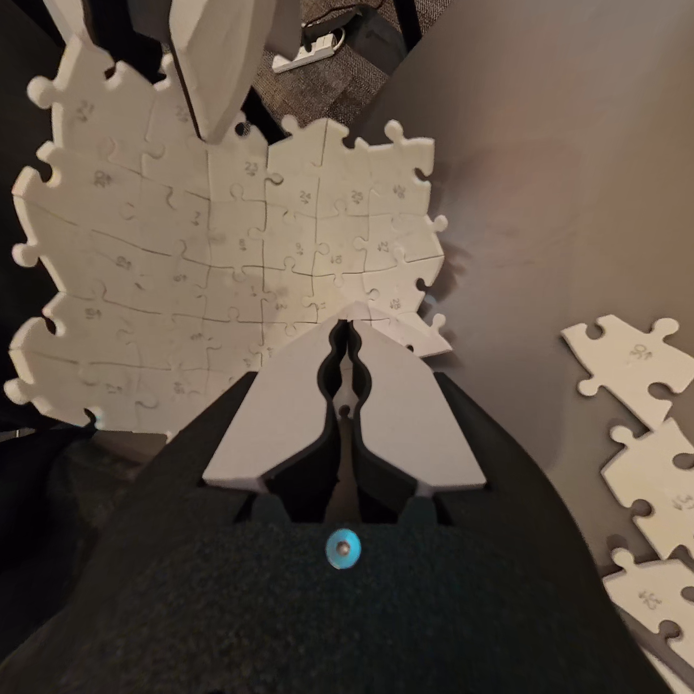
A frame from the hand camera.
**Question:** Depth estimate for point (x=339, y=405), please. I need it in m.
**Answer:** It's roughly 0.149 m from the lens.

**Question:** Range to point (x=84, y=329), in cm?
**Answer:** That's 8.6 cm.

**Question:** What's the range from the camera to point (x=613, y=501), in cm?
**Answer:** Estimated at 10.1 cm.

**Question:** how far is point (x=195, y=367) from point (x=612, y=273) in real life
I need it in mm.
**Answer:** Just about 161 mm.

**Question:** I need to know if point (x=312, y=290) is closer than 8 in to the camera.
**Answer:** yes

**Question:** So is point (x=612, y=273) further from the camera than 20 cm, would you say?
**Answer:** no

